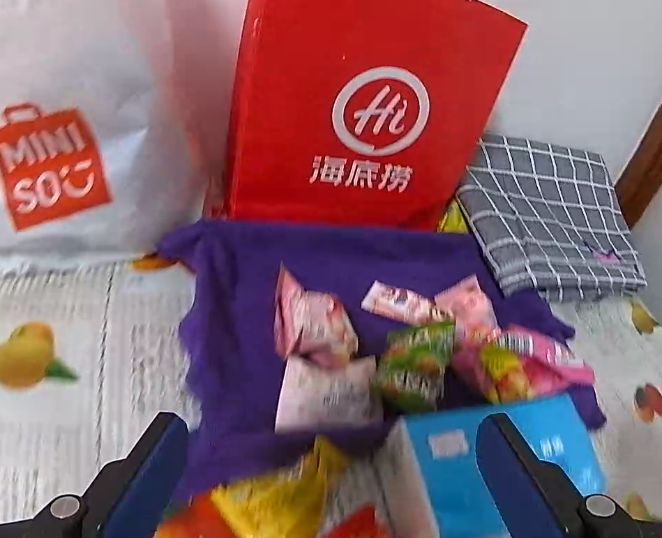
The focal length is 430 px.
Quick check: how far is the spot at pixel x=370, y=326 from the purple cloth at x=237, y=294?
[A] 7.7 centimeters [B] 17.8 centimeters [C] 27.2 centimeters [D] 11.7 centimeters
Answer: D
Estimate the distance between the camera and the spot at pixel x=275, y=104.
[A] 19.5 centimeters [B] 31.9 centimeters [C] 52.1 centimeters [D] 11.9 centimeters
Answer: B
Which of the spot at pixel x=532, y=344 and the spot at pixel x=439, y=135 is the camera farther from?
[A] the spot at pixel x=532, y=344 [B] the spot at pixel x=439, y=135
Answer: B
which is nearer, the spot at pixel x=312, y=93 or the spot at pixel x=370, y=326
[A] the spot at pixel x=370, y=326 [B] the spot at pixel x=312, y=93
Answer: B
